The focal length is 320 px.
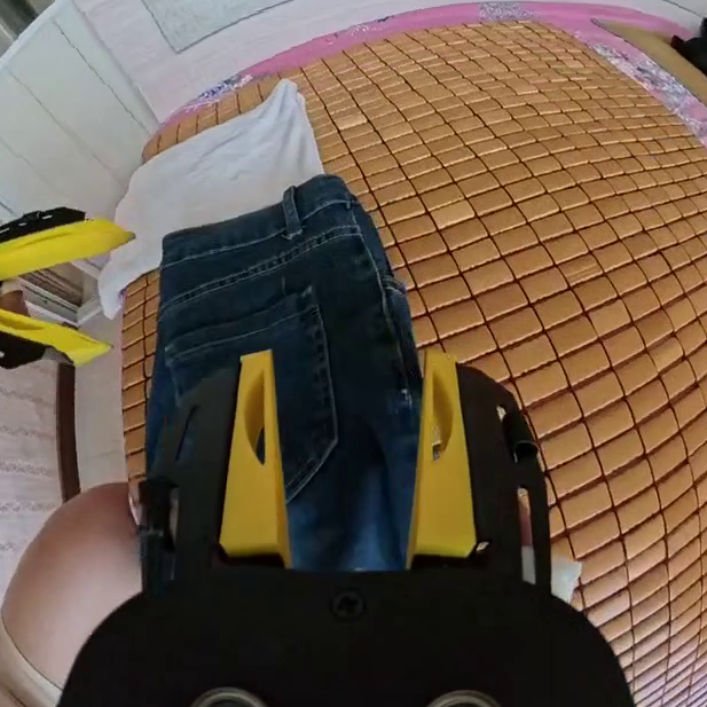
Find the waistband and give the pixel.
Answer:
(315, 204)

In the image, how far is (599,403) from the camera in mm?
226

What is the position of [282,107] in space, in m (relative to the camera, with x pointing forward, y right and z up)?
(0.394, -0.106, 0.369)

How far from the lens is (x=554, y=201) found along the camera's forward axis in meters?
0.290

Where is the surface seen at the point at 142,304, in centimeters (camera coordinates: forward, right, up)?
(38.0, -28.6, 6.7)

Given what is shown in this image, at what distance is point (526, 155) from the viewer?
0.314 meters

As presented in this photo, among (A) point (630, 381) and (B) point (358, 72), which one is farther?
(B) point (358, 72)

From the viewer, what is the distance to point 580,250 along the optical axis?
0.268m

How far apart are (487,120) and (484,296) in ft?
0.898

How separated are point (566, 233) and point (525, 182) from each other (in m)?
0.077

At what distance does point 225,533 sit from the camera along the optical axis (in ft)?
0.196

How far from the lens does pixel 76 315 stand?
1.138 metres

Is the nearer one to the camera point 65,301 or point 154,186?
point 154,186

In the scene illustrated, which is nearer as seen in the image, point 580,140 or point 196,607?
point 196,607

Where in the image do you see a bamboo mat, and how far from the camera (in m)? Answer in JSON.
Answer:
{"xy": [601, 273], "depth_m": 0.258}

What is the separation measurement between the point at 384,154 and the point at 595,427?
37.4cm

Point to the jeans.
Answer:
(280, 342)

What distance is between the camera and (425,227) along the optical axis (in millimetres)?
310

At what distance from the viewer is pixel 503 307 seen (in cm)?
26.9

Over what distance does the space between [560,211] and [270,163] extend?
0.359m
